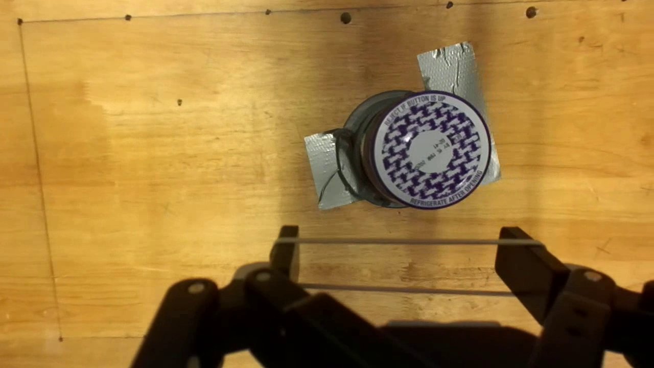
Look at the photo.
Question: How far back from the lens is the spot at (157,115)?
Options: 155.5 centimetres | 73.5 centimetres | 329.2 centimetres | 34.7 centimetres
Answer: 34.7 centimetres

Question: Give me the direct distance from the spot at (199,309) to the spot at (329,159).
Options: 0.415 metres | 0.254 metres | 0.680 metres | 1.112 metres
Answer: 0.254 metres

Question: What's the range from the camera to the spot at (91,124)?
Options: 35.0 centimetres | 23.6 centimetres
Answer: 35.0 centimetres

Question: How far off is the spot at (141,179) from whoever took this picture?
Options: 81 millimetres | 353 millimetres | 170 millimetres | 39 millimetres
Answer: 353 millimetres

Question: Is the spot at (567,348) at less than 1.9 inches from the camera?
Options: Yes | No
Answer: No

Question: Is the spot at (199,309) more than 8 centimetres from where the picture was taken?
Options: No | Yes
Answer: Yes

